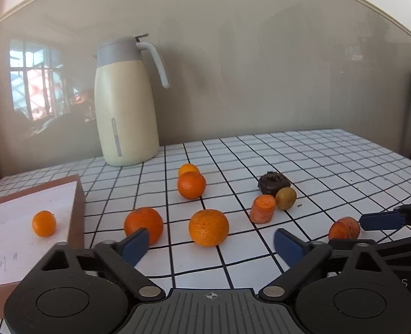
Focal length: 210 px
- What's the straight distance from the spot at (314, 137) over to the orange at pixel (209, 227)? Give it in inches.
- Estimated: 18.6 in.
- What's the straight distance from the spot at (324, 24) over to the spot at (330, 224)? Give it in inches.
- Estimated: 26.7 in.
- What's the straight distance from the spot at (205, 327) over to the spot at (299, 172)? Give it in inches.
- Estimated: 13.5 in.
- What's the straight distance from the spot at (71, 192) over to the spot at (133, 128)? Give it in inches.
- Estimated: 7.0 in.
- At what distance from the camera does the orange at pixel (209, 227) appear? Give it in inches.
- Roughly 7.5 in.
- Which is nearer to the camera, would you say: the spot at (314, 137) or the spot at (71, 192)?
- The spot at (71, 192) is nearer the lens.
- Can you tell how far the spot at (205, 327) is from the camera? Give it in inches.
- Maybe 1.7 in.
